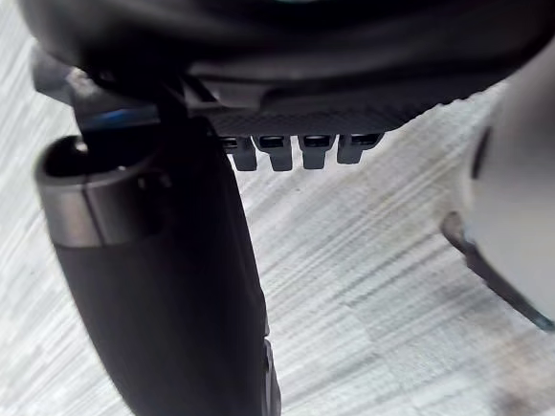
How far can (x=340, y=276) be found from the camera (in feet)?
1.953

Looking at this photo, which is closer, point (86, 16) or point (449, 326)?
point (86, 16)

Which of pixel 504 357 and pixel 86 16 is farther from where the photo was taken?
pixel 504 357

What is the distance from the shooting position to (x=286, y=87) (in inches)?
1.94

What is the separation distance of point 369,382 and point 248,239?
0.620m

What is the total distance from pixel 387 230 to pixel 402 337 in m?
0.199

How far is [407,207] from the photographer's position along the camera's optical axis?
54.2cm

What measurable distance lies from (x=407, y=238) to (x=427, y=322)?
0.504ft

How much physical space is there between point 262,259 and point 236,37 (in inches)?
25.97

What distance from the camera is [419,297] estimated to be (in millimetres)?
526

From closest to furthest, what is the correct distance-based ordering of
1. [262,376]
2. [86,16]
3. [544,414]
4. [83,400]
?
[86,16] < [262,376] < [544,414] < [83,400]

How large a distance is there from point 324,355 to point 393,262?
245 mm

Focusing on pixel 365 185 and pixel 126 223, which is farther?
pixel 365 185

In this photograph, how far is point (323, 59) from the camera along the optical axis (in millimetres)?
45

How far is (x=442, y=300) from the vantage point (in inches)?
20.06

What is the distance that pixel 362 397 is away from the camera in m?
0.566

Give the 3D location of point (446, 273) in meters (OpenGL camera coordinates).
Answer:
(0.299, -0.115, -0.508)

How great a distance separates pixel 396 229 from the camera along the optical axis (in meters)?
0.549

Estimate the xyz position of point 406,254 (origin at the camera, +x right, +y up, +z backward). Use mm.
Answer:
(241, -88, -540)

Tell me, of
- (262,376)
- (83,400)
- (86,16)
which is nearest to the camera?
(86,16)

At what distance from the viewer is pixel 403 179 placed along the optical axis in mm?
547

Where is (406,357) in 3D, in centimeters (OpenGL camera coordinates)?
(23.8, -27.7, -53.2)

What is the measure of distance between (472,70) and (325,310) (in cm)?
61.2
